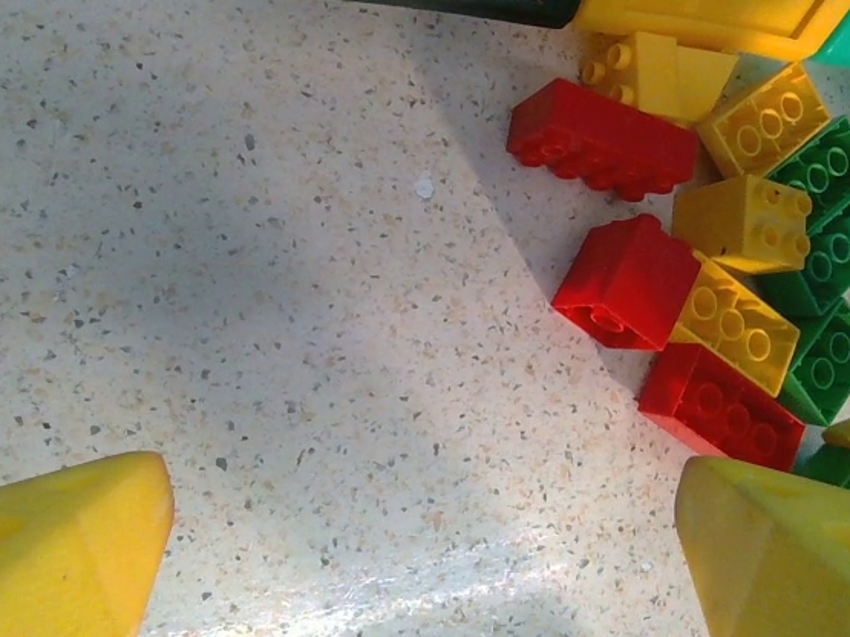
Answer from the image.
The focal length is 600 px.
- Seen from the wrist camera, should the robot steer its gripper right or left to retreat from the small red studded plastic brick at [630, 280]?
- Left.
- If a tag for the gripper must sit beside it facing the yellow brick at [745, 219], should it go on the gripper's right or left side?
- Right.
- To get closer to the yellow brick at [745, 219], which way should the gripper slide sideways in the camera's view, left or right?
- Right.
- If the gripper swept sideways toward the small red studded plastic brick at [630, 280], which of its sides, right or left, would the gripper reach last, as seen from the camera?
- Right.
